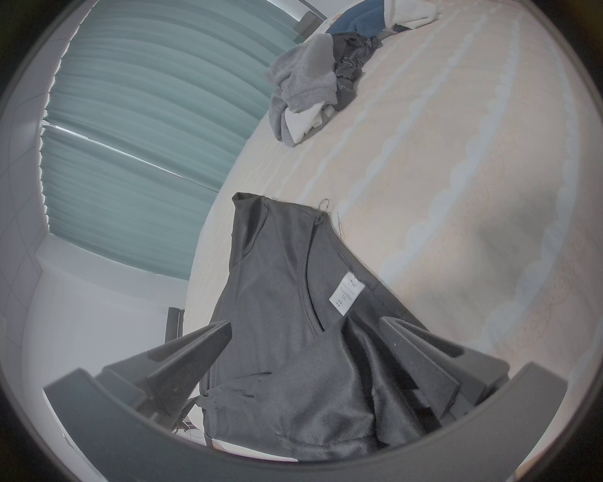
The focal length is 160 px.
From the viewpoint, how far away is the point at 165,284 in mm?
1904

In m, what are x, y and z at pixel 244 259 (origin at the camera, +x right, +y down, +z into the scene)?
(-0.109, 0.035, 0.299)

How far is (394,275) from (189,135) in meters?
1.657

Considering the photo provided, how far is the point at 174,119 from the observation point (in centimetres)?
90.5

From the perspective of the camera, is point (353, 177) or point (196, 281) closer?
point (353, 177)

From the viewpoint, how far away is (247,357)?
20.1cm

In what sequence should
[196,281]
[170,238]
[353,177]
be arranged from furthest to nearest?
[170,238] → [196,281] → [353,177]

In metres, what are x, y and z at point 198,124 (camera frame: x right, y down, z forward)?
(-0.841, -0.961, 1.017)

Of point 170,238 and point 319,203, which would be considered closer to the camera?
point 319,203

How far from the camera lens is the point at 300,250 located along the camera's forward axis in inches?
7.12

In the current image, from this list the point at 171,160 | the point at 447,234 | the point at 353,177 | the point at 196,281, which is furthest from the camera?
the point at 171,160

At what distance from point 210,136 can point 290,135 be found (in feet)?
4.327

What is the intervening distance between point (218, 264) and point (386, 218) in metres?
0.492

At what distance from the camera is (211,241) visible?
2.304ft

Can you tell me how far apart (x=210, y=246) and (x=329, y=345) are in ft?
2.361

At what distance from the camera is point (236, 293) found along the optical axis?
0.940 ft

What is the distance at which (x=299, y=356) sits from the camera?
5.36 inches

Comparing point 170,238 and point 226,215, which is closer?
point 226,215

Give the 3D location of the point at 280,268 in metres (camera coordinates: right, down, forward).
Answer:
(-0.026, 0.034, 0.202)

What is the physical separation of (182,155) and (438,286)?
68.63 inches

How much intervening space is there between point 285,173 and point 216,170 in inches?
55.24

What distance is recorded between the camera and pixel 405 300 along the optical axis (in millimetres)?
95

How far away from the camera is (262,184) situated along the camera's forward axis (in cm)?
37.5
